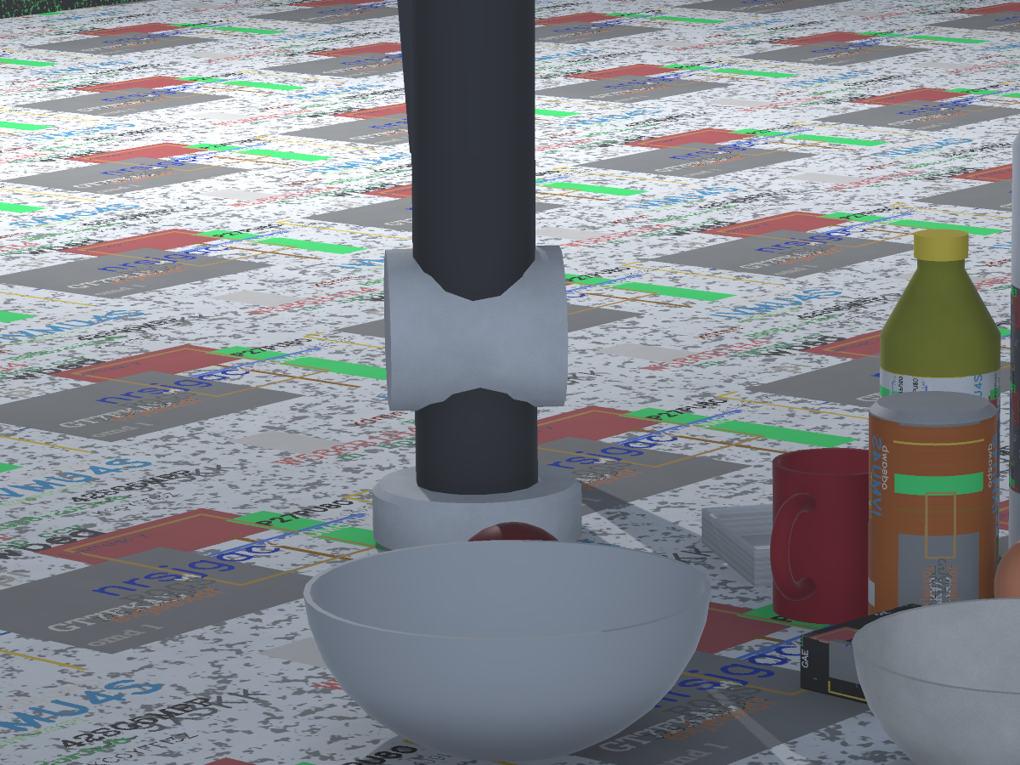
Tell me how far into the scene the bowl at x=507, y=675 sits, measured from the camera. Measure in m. 1.90 m
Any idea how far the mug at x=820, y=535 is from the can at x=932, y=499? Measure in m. 0.08 m
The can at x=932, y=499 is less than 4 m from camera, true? yes
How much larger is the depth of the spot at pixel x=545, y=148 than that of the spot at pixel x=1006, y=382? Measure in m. 1.13 m
